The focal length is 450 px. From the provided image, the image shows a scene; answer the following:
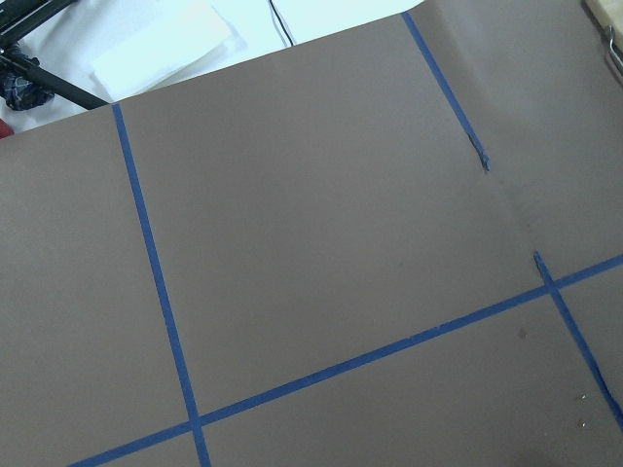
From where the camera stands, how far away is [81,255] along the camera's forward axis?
0.512 m

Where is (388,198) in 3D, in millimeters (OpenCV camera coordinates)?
(90, -43, 528)

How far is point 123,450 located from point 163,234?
0.227 meters

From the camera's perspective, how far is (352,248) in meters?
0.510

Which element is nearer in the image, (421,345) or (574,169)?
(421,345)

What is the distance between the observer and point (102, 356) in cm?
47.8

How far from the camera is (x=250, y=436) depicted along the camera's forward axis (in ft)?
1.481

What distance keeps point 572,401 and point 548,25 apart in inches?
18.61

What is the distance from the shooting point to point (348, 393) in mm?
462

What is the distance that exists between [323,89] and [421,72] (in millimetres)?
128

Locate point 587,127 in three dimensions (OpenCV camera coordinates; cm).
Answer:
(33.7, -13.2, 55.2)

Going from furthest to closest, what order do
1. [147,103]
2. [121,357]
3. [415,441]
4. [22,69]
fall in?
[22,69] → [147,103] → [121,357] → [415,441]

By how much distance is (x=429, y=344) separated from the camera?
476mm

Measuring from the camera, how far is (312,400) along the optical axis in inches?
18.14

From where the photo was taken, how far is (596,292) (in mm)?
490

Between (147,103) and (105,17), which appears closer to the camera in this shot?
(147,103)

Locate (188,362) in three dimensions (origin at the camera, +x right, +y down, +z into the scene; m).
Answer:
(-0.130, 0.133, 0.474)

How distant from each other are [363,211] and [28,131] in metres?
0.427

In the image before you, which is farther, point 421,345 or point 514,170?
point 514,170

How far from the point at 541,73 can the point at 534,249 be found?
0.782 feet

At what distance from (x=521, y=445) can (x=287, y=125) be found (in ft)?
1.420

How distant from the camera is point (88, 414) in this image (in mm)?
460

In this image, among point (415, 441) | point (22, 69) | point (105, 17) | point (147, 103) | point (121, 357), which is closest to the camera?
point (415, 441)
